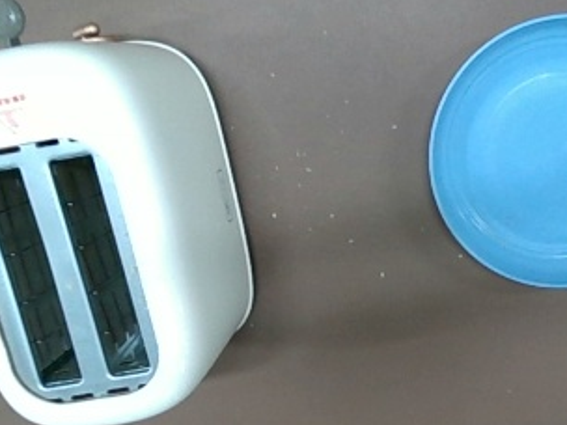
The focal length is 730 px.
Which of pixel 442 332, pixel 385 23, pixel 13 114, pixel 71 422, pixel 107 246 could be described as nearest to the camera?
pixel 13 114

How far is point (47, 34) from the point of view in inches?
22.26

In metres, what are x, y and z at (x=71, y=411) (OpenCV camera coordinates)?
(-0.122, 0.116, 0.439)

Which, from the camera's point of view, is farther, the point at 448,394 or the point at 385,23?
the point at 448,394

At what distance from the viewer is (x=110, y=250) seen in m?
0.480

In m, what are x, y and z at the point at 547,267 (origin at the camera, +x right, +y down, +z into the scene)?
(0.201, 0.042, 0.528)

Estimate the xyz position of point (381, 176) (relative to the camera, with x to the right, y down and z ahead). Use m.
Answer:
(0.075, -0.028, 0.548)

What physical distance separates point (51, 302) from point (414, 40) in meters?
0.307

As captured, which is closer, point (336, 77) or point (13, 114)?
point (13, 114)

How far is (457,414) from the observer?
577 millimetres

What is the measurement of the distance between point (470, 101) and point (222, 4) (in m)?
0.193

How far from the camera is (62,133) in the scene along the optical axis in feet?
1.337

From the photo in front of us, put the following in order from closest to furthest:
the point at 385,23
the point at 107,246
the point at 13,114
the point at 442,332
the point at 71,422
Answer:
the point at 13,114 → the point at 71,422 → the point at 107,246 → the point at 385,23 → the point at 442,332

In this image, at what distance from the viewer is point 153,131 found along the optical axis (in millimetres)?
418

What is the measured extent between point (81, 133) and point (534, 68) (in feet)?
1.022

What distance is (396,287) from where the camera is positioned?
22.18 inches

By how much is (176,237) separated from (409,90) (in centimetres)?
21.6

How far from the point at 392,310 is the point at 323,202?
0.102 m

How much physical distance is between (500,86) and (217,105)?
210mm

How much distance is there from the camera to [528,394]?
564mm

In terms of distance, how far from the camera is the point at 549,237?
0.531 m

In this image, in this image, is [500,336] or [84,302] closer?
[84,302]

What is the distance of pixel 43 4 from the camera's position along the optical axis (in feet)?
1.841
